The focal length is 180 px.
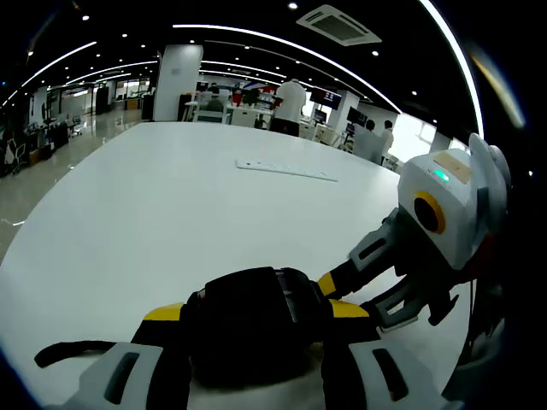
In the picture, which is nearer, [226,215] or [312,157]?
[226,215]

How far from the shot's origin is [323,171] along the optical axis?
1.753 ft

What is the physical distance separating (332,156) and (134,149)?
0.80 meters

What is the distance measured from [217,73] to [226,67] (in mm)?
391

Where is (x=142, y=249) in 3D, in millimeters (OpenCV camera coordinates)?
(-132, 36, 162)

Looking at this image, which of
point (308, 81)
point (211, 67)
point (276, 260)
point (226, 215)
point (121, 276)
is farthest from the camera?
point (308, 81)

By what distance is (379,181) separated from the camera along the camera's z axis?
0.70 metres

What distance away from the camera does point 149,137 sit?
46.4 centimetres

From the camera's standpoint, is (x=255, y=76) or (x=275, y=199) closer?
(x=275, y=199)

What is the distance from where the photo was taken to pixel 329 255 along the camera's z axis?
22.9 centimetres

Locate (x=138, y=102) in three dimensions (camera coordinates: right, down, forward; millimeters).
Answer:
(-3781, -3406, 3639)

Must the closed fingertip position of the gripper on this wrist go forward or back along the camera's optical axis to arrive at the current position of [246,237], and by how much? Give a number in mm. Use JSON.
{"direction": "forward", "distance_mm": 106}

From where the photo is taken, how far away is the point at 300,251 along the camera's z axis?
0.22m

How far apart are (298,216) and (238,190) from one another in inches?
4.37

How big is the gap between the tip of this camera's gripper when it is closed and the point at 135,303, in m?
0.12

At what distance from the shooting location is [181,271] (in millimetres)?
160

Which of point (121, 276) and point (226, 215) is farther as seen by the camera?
point (226, 215)

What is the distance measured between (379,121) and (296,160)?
6.74m

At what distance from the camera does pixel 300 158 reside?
58.4 cm

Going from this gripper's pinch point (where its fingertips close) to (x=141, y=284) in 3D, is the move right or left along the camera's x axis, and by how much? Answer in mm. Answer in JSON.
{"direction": "left", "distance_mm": 118}

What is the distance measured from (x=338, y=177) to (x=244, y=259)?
0.46m

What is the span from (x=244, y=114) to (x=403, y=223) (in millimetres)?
3308

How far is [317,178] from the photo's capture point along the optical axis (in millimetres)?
467

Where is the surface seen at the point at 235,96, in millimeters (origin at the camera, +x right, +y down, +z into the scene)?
(-577, -2411, 3022)

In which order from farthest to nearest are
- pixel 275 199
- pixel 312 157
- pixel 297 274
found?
pixel 312 157 > pixel 275 199 > pixel 297 274

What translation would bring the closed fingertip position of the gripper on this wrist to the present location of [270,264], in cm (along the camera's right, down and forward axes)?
(0.3, -0.6, 8.1)

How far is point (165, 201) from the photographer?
23.8 centimetres
